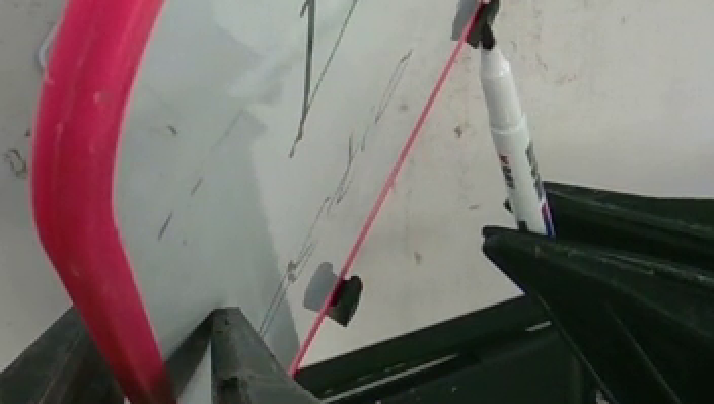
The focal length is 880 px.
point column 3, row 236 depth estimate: 29.4 centimeters
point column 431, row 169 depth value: 45.7 centimeters
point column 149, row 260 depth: 9.8 centimeters
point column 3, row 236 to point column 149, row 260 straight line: 22.0 centimeters
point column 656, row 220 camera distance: 27.9 centimeters
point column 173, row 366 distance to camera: 12.3 centimeters
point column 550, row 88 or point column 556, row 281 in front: point column 556, row 281
